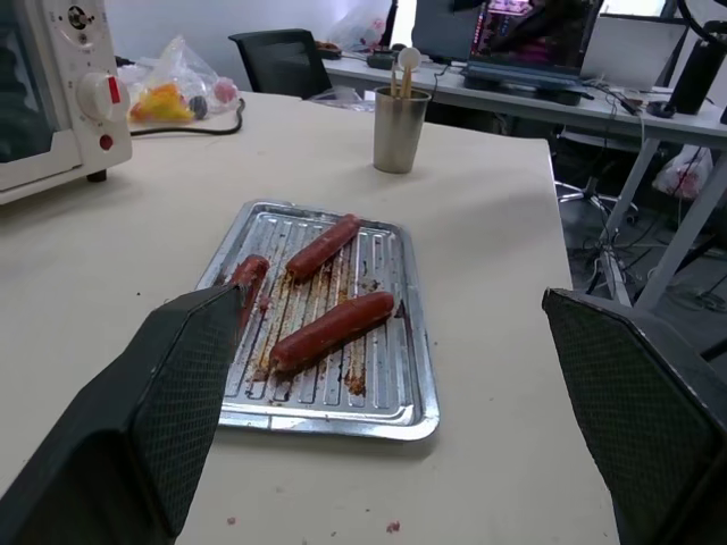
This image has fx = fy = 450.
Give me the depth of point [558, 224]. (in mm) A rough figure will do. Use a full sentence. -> Measured from the camera, point [558, 224] is 454 mm away.
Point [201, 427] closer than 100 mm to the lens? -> yep
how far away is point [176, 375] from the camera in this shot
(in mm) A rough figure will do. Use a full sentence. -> The distance from the camera to point [176, 375] is 68 mm.
